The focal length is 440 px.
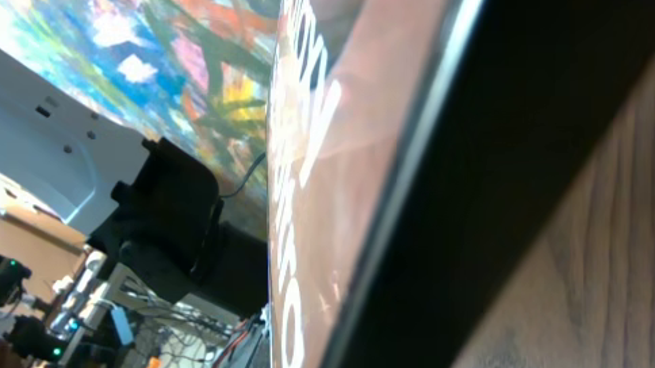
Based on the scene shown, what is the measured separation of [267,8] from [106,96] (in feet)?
2.525

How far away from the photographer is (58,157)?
0.843ft

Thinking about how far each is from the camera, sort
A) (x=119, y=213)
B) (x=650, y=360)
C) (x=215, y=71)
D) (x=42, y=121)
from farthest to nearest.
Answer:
(x=215, y=71), (x=119, y=213), (x=42, y=121), (x=650, y=360)

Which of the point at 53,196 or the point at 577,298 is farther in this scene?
the point at 53,196

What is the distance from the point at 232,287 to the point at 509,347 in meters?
0.198

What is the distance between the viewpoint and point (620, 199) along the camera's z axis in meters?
0.192

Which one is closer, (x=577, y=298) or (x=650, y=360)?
(x=650, y=360)

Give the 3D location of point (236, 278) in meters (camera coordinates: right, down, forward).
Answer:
(-0.068, 0.070, 0.328)

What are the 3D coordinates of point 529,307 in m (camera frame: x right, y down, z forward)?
(0.089, 0.055, 0.200)

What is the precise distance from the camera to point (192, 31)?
3.238ft

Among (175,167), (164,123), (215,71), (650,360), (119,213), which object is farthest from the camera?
(164,123)

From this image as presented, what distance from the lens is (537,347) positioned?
0.189 metres

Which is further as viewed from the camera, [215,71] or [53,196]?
[215,71]

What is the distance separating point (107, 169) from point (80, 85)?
4.233 feet

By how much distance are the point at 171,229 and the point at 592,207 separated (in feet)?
0.808

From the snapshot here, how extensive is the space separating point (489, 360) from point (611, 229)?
3.04 inches

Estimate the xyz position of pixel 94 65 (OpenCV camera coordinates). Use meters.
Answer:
(-0.679, -0.344, 1.226)

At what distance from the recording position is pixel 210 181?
324 mm

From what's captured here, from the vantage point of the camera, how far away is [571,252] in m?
0.197

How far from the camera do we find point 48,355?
45.30 inches

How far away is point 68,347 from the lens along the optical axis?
116.5 cm

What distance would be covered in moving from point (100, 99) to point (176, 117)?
0.936ft

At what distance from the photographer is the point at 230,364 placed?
33.6 cm
